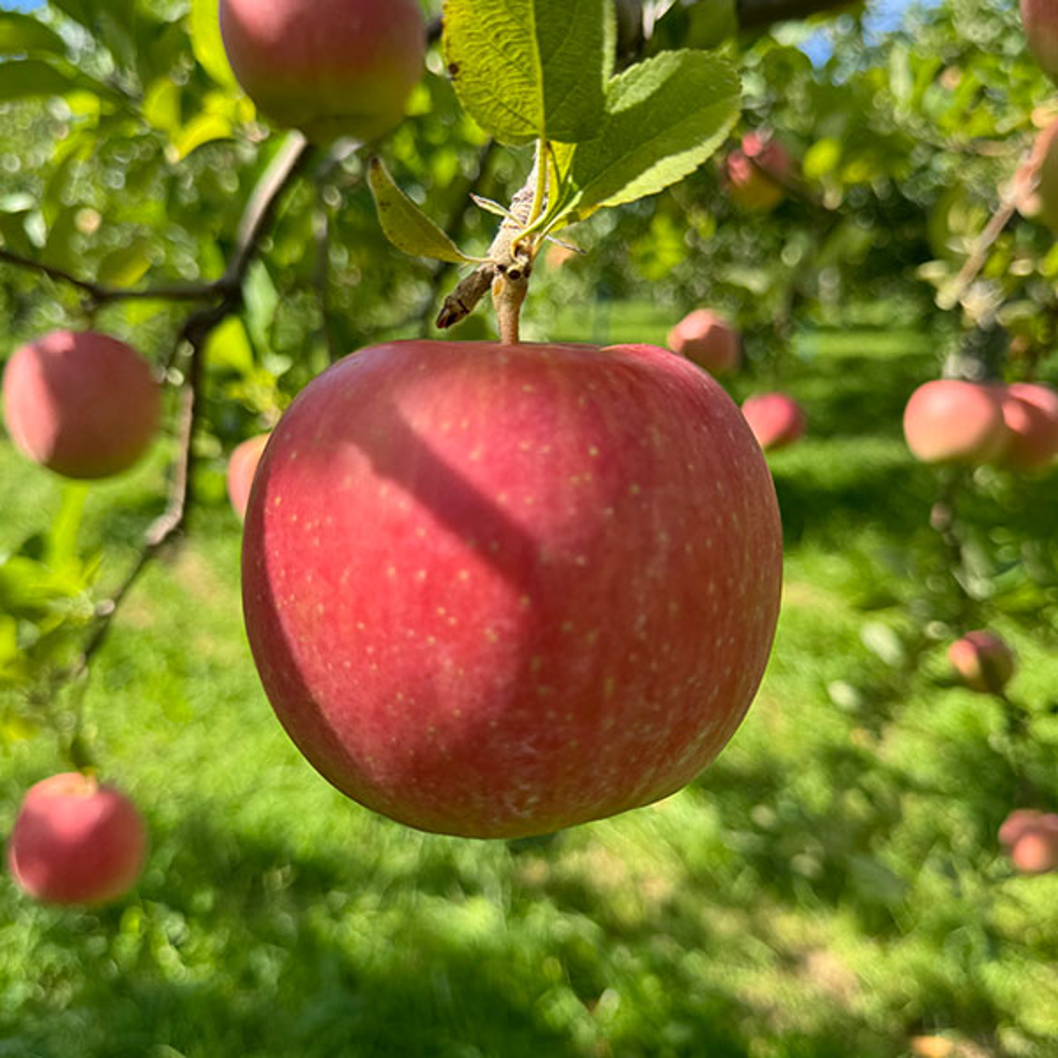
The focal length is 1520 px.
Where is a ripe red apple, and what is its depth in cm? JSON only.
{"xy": [508, 579], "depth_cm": 25.0}
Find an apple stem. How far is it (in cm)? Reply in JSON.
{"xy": [510, 300], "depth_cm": 25.6}
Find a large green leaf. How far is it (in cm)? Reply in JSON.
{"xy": [651, 131], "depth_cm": 24.6}
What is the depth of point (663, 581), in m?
0.25
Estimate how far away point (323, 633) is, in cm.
26.4
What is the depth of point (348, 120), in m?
0.34
